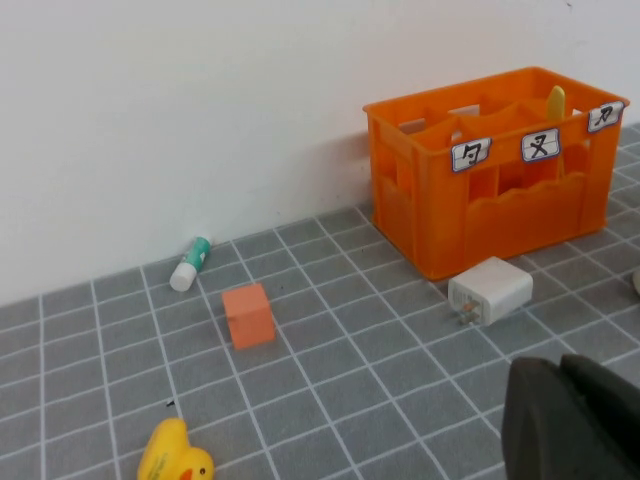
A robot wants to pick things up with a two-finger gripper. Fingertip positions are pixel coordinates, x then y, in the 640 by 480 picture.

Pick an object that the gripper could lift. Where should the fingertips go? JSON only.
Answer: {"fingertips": [[217, 333], [282, 315]]}

